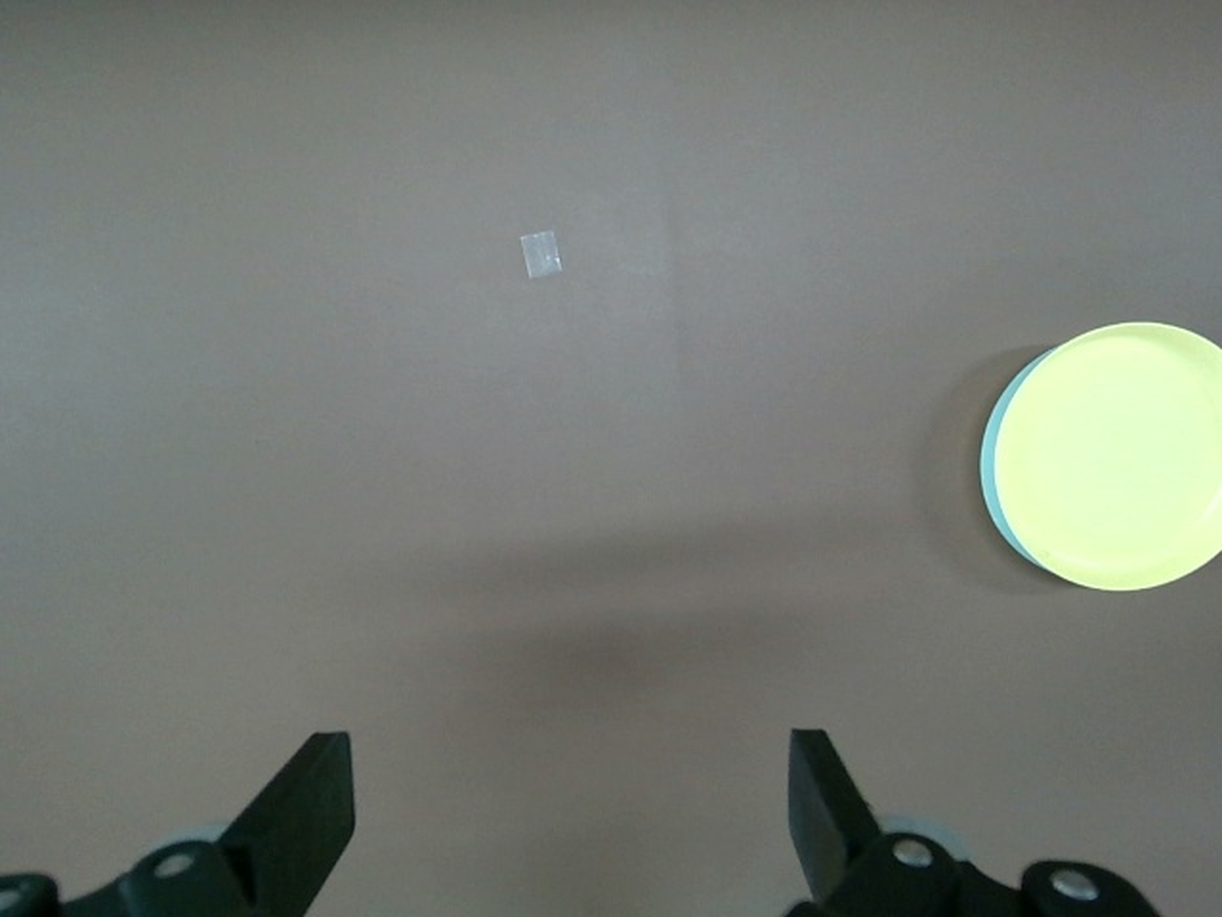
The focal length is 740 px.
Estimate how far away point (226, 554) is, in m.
0.557
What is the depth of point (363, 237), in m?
0.529
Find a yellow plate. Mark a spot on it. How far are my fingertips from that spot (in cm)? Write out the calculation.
Where the fingertips would meet: at (570, 746), depth ≈ 16.4 cm
Yellow plate: at (1110, 438), depth ≈ 52.4 cm
Ahead = object depth − fingertip depth = 52.4 − 16.4 = 36.0 cm
Right of the fingertips ≈ 36.3 cm
Down from the fingertips ≈ -8.3 cm
Distance = √(ahead² + right² + down²) = √(36.0² + 36.3² + (-8.3)²) = 51.8 cm
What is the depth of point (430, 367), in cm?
53.8
